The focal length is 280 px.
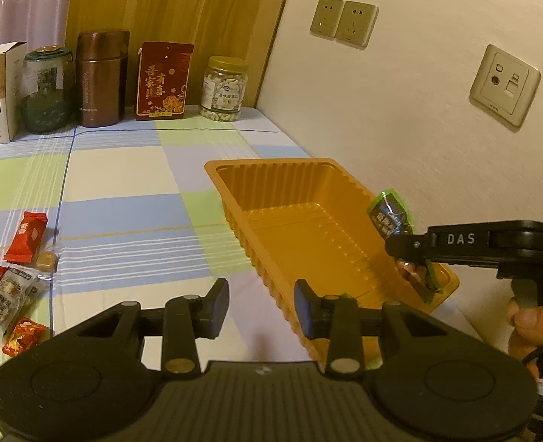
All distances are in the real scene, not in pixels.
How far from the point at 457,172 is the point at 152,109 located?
0.555 metres

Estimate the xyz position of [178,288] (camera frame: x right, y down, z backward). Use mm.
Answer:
(-90, 66, -259)

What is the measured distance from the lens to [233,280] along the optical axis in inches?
11.24

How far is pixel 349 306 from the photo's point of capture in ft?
0.316

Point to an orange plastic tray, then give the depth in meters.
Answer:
(270, 164), 0.364 meters

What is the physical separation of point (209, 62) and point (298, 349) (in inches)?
22.36

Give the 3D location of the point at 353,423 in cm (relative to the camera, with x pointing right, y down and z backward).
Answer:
(1.6, 3.9, -4.3)

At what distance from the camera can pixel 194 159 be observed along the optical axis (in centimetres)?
44.8

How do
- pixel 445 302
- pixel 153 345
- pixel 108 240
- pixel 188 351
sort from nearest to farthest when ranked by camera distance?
pixel 188 351, pixel 153 345, pixel 108 240, pixel 445 302

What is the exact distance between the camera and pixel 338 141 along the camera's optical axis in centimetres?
50.4

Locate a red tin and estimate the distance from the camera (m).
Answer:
(163,81), 0.483 m

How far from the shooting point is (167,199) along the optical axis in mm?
355

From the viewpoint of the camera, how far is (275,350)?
0.767ft

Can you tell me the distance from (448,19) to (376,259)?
0.364 metres

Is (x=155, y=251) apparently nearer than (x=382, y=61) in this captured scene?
Yes

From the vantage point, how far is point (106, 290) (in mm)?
230

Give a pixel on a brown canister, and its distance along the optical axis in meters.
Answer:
(100,79), 0.410 meters

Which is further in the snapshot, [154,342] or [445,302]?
[445,302]

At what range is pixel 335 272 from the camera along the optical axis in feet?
1.090

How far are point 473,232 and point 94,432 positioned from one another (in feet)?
0.601
